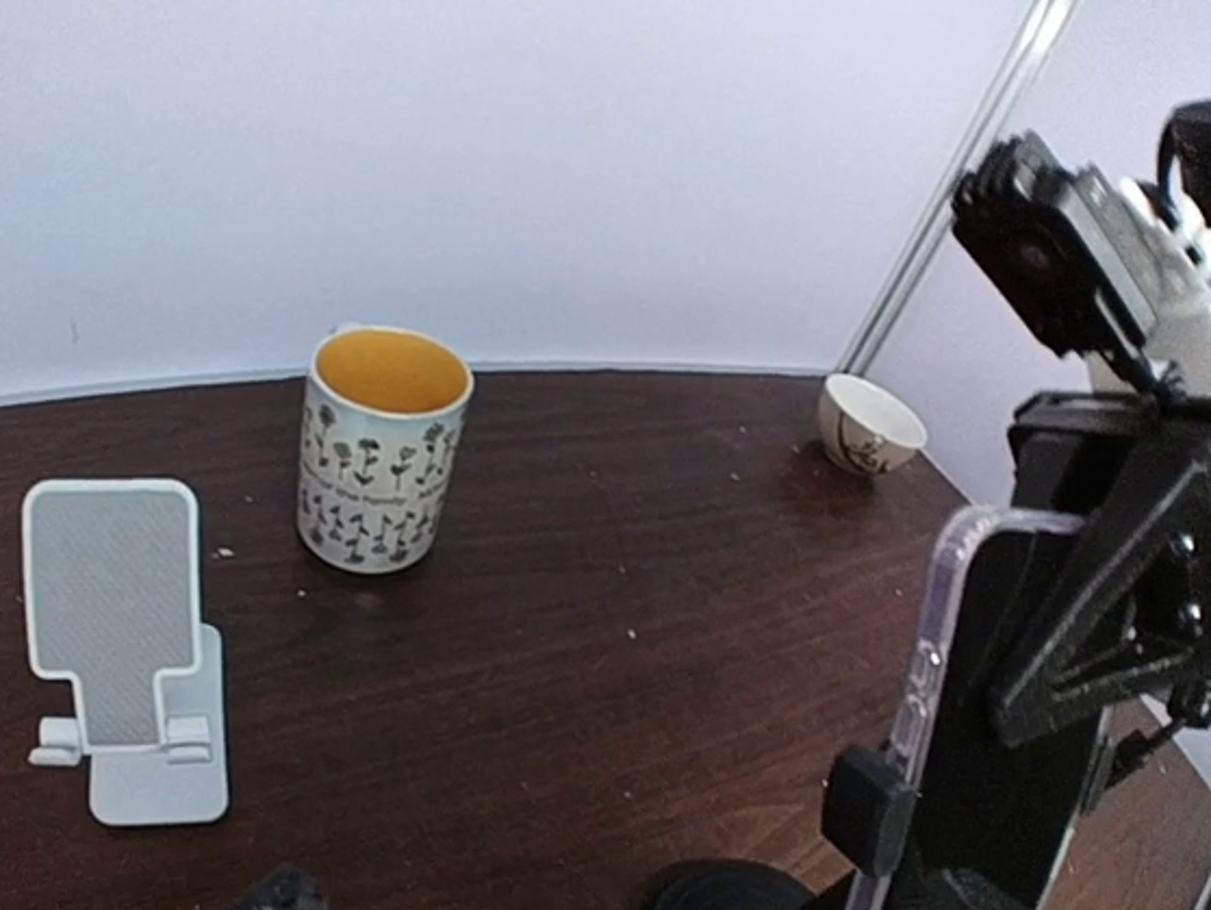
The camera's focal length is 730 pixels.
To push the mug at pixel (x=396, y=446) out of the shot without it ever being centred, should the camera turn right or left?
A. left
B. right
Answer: B. right
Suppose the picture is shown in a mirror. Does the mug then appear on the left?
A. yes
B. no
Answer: B. no
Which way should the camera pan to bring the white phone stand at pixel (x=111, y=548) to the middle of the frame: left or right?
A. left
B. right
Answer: A. left
